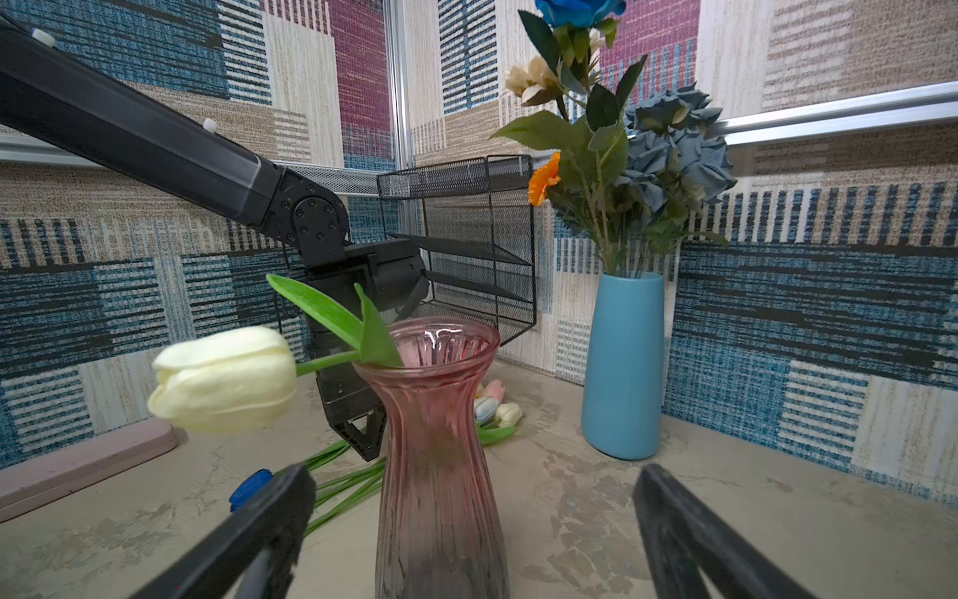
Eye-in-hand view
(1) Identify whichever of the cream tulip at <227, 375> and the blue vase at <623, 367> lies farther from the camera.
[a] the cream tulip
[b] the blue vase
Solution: b
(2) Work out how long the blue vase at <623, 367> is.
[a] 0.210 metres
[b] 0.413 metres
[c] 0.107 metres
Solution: a
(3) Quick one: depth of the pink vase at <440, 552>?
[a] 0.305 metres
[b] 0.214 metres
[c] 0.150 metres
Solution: b
